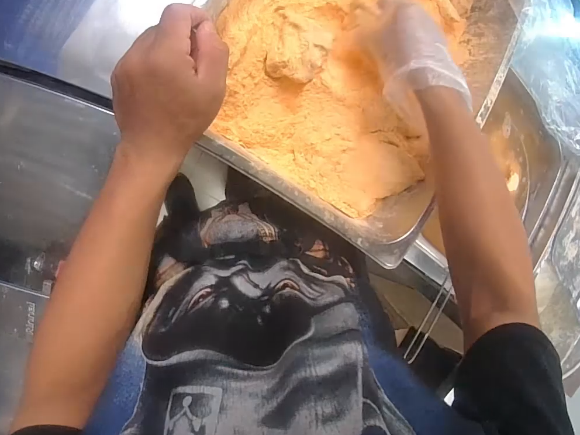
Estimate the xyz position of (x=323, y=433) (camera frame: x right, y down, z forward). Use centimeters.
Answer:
(1.4, 6.7, 9.9)

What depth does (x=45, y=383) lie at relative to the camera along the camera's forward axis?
21.0 cm

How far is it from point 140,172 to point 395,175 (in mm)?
291

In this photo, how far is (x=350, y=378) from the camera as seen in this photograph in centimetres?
12.9

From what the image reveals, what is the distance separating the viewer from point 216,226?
378 mm

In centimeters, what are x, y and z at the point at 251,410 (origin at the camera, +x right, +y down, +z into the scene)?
(-1.3, 7.6, 12.7)

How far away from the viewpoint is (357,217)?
1.463 ft

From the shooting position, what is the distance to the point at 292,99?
44.2cm

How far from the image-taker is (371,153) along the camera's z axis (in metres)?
0.422

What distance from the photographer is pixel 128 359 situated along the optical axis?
226 mm

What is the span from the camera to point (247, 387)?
143 millimetres

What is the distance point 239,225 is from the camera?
1.226 ft

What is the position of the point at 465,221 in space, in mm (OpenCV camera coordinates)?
(171, -3, 318)
